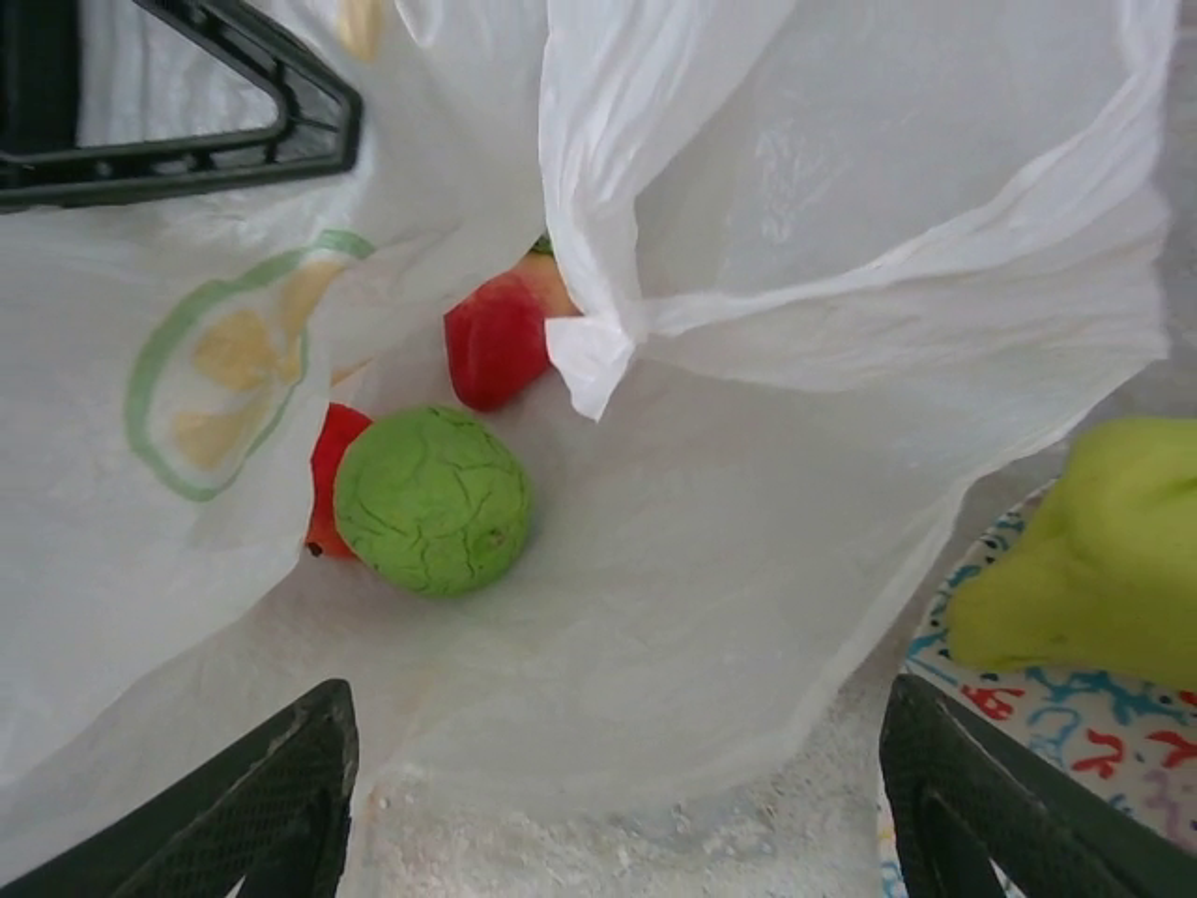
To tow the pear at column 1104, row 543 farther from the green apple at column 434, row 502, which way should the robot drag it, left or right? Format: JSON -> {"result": "right"}
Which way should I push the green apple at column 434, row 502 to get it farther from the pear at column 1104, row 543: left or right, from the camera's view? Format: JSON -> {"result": "left"}
